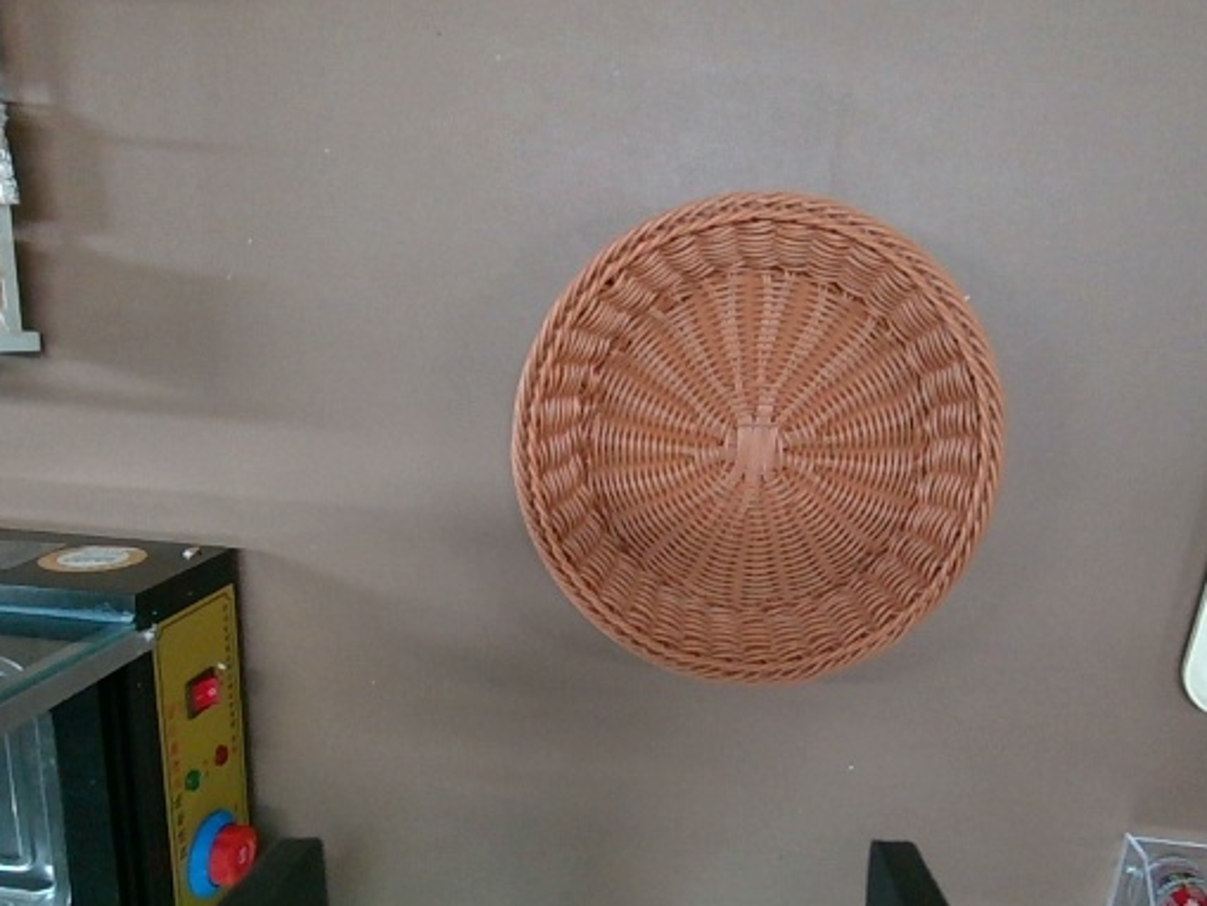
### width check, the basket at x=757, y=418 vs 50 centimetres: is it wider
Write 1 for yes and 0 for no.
0

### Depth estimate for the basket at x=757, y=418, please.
58.7 centimetres

